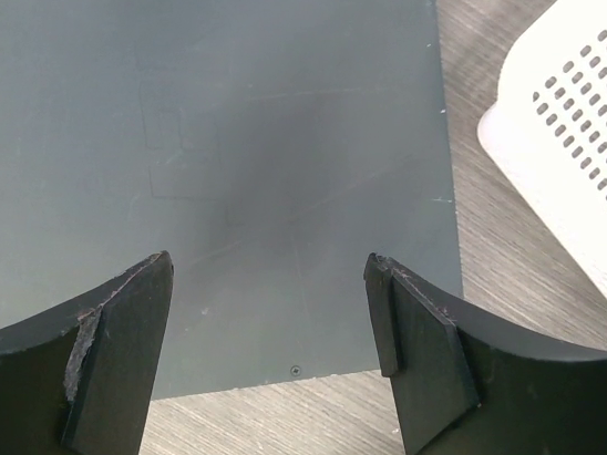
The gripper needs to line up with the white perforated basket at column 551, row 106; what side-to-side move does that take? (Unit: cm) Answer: right by 18.3 cm
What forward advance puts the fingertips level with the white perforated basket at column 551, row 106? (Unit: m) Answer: 0.157 m
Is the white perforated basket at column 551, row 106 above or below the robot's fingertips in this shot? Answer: above
